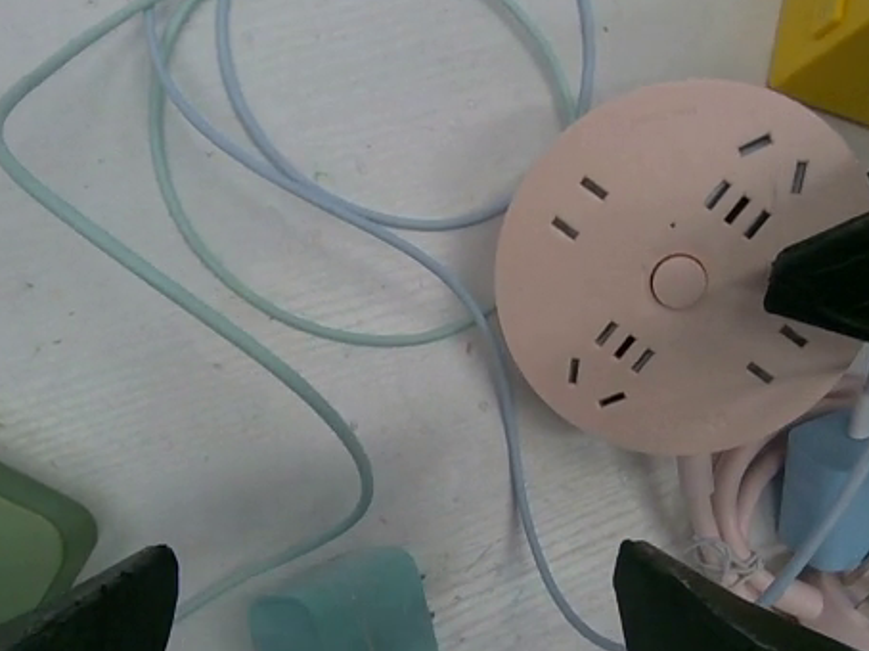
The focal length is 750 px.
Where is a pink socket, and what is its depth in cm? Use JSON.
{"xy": [649, 223], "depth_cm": 19.6}
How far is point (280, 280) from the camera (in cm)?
22.5
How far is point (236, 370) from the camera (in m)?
0.223
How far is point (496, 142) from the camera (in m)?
0.239
